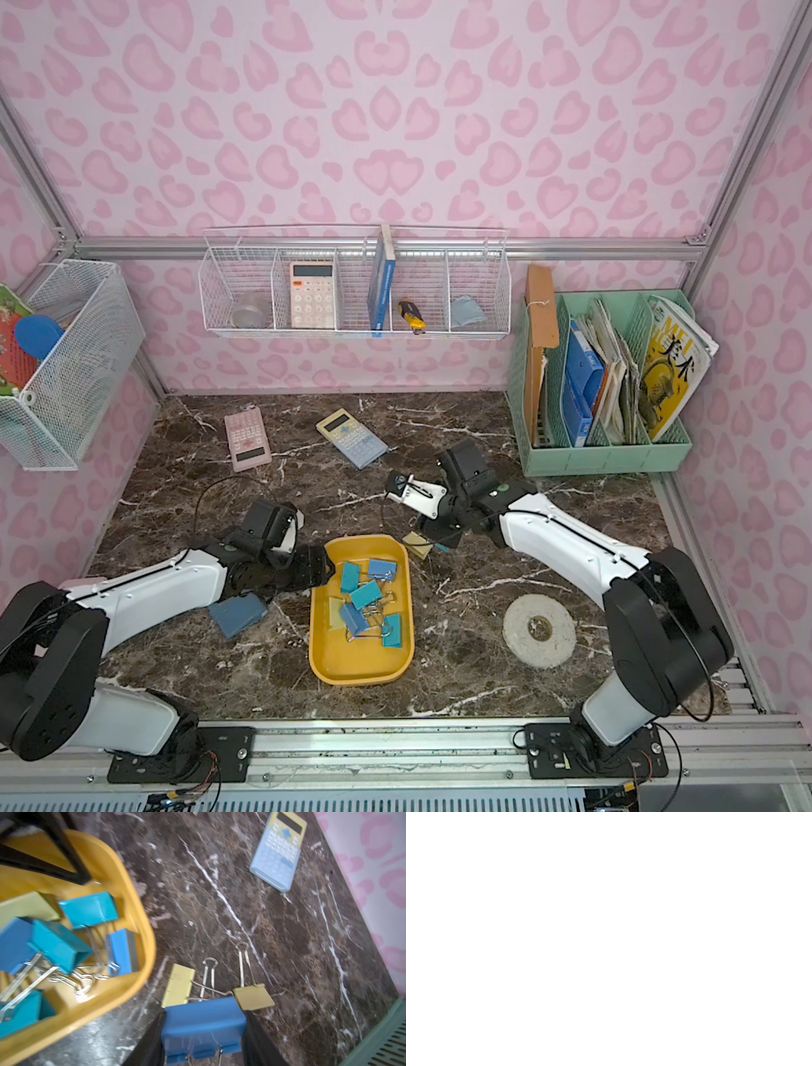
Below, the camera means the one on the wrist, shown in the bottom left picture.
(1) Check whether the pale yellow clip seen at (177, 986) lies at a greater depth than the blue clip seen at (204, 1031).
(1) Yes
(2) No
Solution: 1
(2) By how much does the camera's distance to the marble table seen at (274, 927) exceed its distance to the darker yellow clip seen at (254, 996)?
(1) 4.4 centimeters
(2) 6.8 centimeters
Solution: 1
(3) distance camera the point at (317, 1041)
(1) 23.6 centimeters
(2) 43.0 centimeters
(3) 13.0 centimeters
Solution: 1
(4) How far apart, point to point, are the point at (337, 844) and the pale yellow clip seen at (177, 986)?
(1) 129.3 centimeters
(2) 46.3 centimeters
(3) 77.4 centimeters
(4) 27.7 centimeters
Solution: 2
(5) 3 centimeters — is the point at (274, 1057) closer than that to the camera?
(1) No
(2) Yes
Solution: 1
